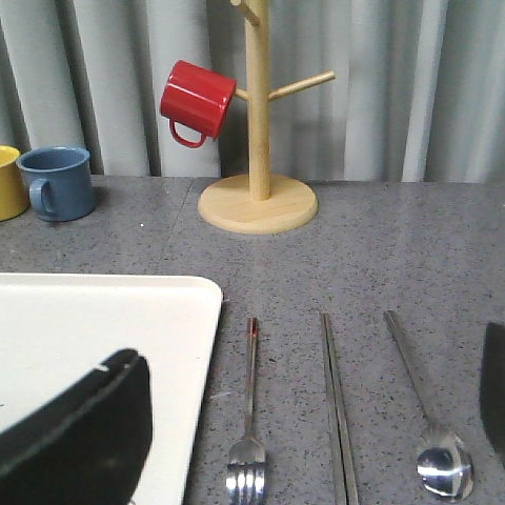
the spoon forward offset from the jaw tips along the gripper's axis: 17.7cm
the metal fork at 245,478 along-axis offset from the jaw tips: 15.7cm
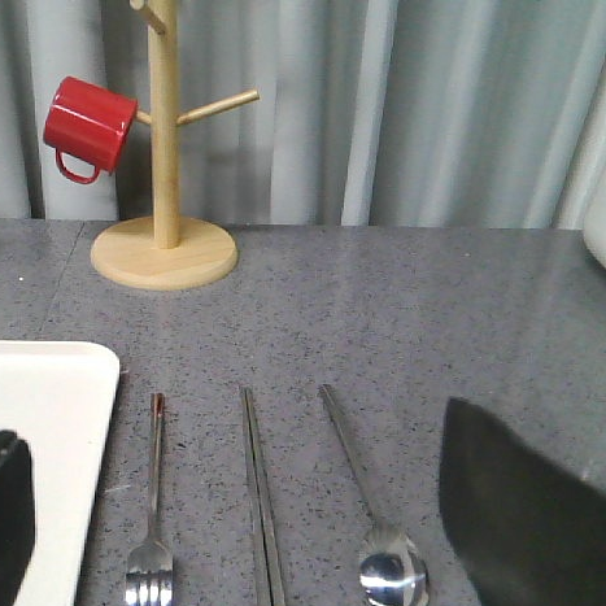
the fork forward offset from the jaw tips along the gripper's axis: 16.7cm
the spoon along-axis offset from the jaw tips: 17.8cm
